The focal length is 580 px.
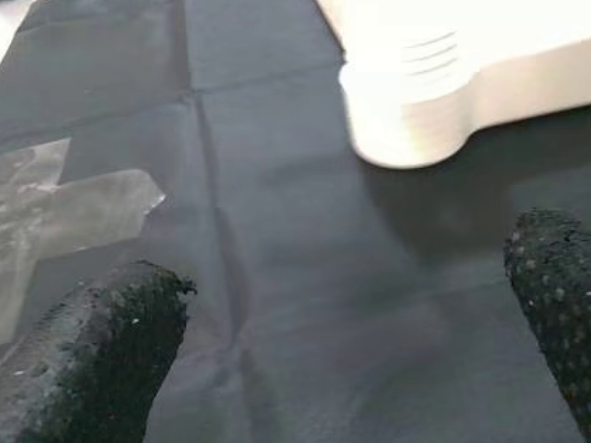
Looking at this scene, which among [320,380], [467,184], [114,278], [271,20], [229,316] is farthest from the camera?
[271,20]

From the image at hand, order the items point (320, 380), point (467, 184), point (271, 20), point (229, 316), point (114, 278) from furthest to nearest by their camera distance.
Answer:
point (271, 20)
point (467, 184)
point (229, 316)
point (320, 380)
point (114, 278)

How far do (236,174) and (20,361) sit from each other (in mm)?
209

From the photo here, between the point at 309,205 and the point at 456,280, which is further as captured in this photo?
the point at 309,205

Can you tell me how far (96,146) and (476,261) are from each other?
214mm

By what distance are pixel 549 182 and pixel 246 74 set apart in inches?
7.67

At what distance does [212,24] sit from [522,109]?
0.826ft

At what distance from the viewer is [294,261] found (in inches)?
8.66

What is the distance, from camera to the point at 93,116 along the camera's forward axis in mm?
344

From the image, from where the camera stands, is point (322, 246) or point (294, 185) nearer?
point (322, 246)

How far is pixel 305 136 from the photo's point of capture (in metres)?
0.286

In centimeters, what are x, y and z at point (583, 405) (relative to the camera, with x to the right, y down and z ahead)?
(4.0, 2.6, 7.9)

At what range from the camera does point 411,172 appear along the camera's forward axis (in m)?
0.248

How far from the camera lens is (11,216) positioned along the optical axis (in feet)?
0.914

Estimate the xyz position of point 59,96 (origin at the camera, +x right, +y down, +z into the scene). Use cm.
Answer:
(-15.1, -8.0, 37.4)

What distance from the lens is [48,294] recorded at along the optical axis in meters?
0.233

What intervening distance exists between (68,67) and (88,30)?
66 millimetres

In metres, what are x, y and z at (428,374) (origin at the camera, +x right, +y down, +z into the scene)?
(0.040, 0.047, 0.174)

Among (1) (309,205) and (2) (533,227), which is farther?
(1) (309,205)

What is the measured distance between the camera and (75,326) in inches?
2.82

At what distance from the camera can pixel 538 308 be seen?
0.293 feet

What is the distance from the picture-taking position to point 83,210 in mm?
271

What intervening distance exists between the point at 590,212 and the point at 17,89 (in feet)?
1.180
